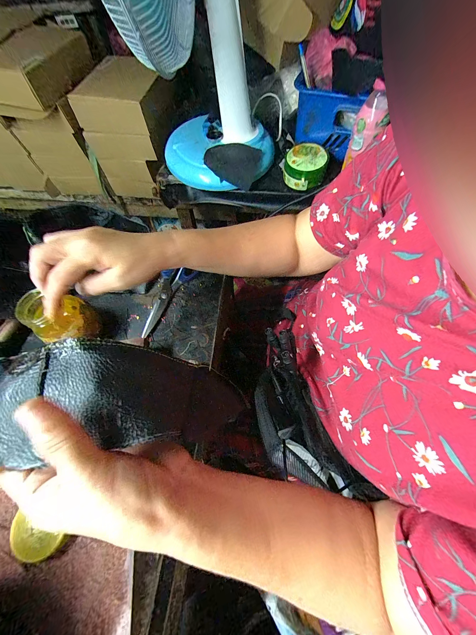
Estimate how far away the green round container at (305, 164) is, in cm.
59.4
